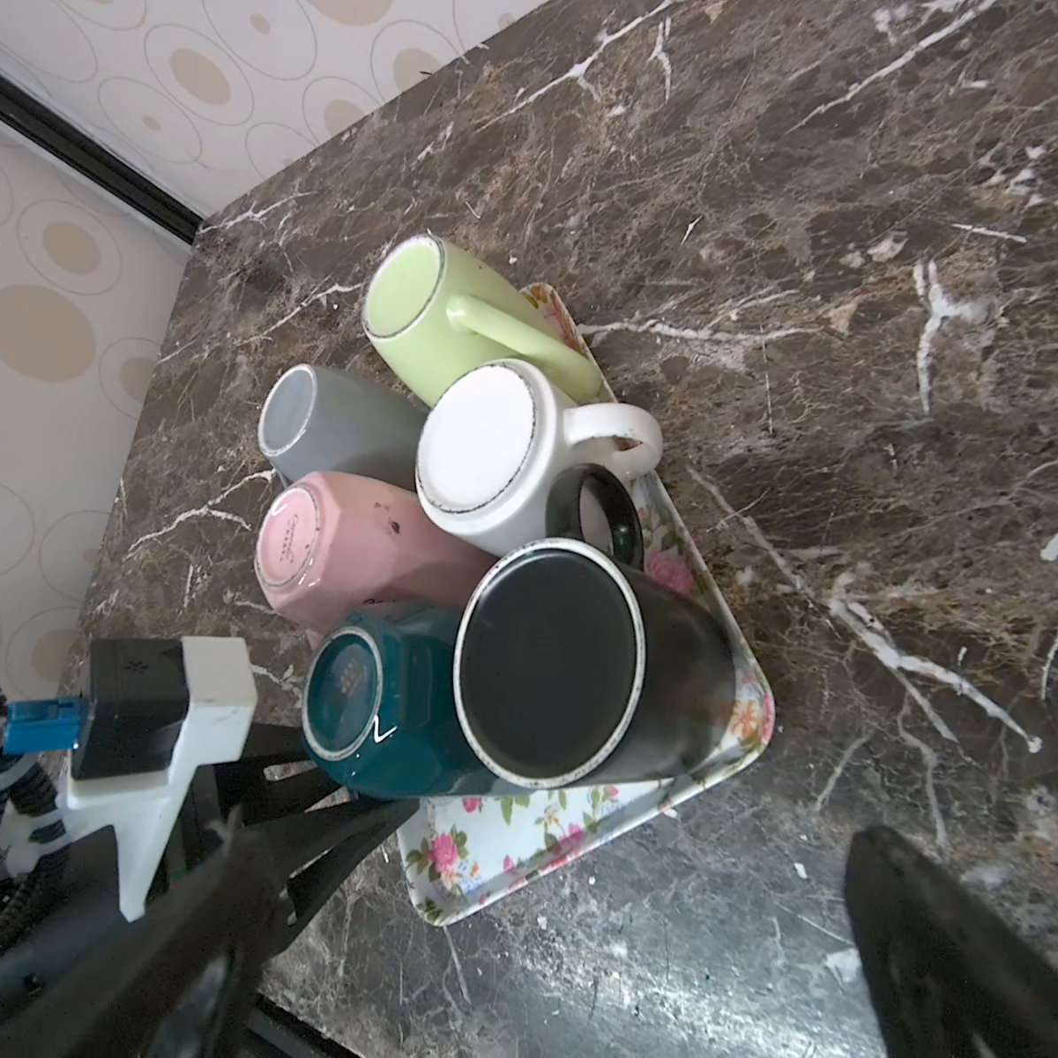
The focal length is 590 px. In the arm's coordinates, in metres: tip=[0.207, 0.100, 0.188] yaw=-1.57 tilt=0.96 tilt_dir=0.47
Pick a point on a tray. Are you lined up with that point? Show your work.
Tray: pixel (545, 853)
Where the gripper would land if lowered vertically: (802, 799)
Error right in the picture ~ -0.122 m
Error up in the picture ~ -0.025 m
Picture right, in the arm's axes = (cos(yaw), sin(yaw)) = (cos(-1.57), sin(-1.57)) = (0.001, -1.000)
Picture up, in the arm's axes = (-sin(yaw), cos(yaw)) = (1.000, 0.001)
Move = error right * picture right + error up * picture up = -0.122 * (0.001, -1.000) + (-0.025) * (1.000, 0.001) = (-0.025, 0.122) m
Target = tip + move = (0.207, 0.100) + (-0.025, 0.122) = (0.182, 0.222) m
Length of the move = sqrt((-0.025)**2 + 0.122**2) = 0.125 m
Lined up (within 0.02 m)? 0.125 >= 0.02, so no
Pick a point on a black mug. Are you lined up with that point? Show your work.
Black mug: pixel (549, 663)
Where the gripper would land if lowered vertically: (802, 799)
Error right in the picture ~ -0.056 m
Error up in the picture ~ 0.044 m
Picture right, in the arm's axes = (cos(yaw), sin(yaw)) = (cos(-1.57), sin(-1.57)) = (0.001, -1.000)
Picture up, in the arm's axes = (-sin(yaw), cos(yaw)) = (1.000, 0.001)
Move = error right * picture right + error up * picture up = -0.056 * (0.001, -1.000) + 0.044 * (1.000, 0.001) = (0.044, 0.056) m
Target = tip + move = (0.207, 0.100) + (0.044, 0.056) = (0.251, 0.156) m
Length of the move = sqrt(0.044**2 + 0.056**2) = 0.071 m
Lined up (within 0.02 m)? 0.071 >= 0.02, so no
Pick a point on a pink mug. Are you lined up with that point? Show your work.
Pink mug: pixel (342, 548)
Where the gripper would land if lowered vertically: (802, 799)
Error right in the picture ~ -0.166 m
Error up in the picture ~ 0.100 m
Picture right, in the arm's axes = (cos(yaw), sin(yaw)) = (cos(-1.57), sin(-1.57)) = (0.001, -1.000)
Picture up, in the arm's axes = (-sin(yaw), cos(yaw)) = (1.000, 0.001)
Move = error right * picture right + error up * picture up = -0.166 * (0.001, -1.000) + 0.100 * (1.000, 0.001) = (0.100, 0.166) m
Target = tip + move = (0.207, 0.100) + (0.100, 0.166) = (0.307, 0.266) m
Length of the move = sqrt(0.100**2 + 0.166**2) = 0.194 m
Lined up (within 0.02 m)? 0.194 >= 0.02, so no
